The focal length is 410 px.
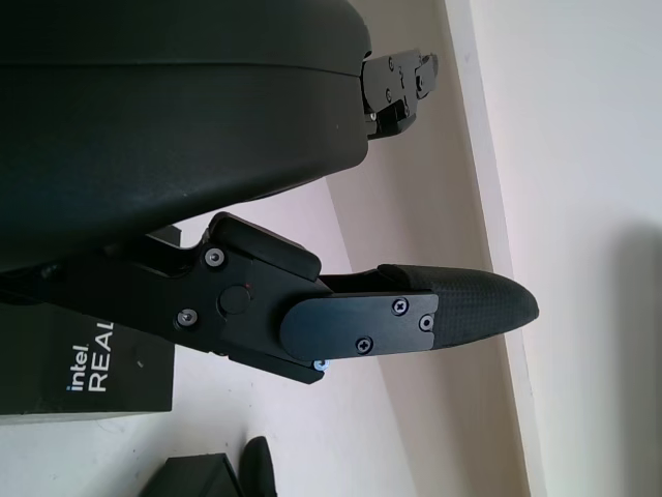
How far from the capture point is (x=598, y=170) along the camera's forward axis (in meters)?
0.44

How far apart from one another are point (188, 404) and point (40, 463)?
8.0cm

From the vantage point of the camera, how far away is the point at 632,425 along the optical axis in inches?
20.92

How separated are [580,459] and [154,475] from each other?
58.8cm

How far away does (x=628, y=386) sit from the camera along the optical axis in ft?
1.69

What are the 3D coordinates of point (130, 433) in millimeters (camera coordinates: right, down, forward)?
(-95, 90, 192)

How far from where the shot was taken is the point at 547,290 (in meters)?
0.48

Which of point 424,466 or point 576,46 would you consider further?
point 424,466

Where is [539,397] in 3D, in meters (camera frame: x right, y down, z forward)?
(0.275, 0.200, 0.529)

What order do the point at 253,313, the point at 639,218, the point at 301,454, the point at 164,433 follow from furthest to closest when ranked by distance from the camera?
1. the point at 639,218
2. the point at 301,454
3. the point at 164,433
4. the point at 253,313

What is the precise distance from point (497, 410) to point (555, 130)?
0.36 m

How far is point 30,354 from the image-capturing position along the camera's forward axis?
0.406 ft

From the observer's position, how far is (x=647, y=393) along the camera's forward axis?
51.6cm

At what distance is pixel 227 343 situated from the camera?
0.256 feet

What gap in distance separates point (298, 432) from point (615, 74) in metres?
0.46

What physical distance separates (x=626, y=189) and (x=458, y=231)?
18.4 centimetres

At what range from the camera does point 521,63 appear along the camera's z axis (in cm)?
41.6

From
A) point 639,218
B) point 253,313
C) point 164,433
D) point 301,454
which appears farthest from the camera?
point 639,218

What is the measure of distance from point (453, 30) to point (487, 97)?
78mm

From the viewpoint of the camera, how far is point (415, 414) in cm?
54.7

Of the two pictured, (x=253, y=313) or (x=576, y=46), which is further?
(x=576, y=46)

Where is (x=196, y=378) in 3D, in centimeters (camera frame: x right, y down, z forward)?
(-7.9, 7.9, 23.8)

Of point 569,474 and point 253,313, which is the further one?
point 569,474
